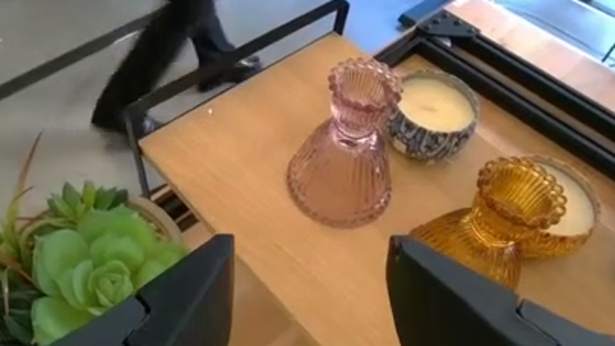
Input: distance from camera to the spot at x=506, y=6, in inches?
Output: Roughly 88.3 inches.
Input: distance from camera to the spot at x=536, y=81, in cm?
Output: Roughly 62.7 centimeters.
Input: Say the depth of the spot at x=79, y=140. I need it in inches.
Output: Roughly 62.8 inches.
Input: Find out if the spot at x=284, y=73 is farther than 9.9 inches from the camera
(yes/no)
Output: Yes.
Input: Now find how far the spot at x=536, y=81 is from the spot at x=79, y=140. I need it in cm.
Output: Roughly 143.0 centimeters.
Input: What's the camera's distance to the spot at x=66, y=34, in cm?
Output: Roughly 190.7 centimeters.
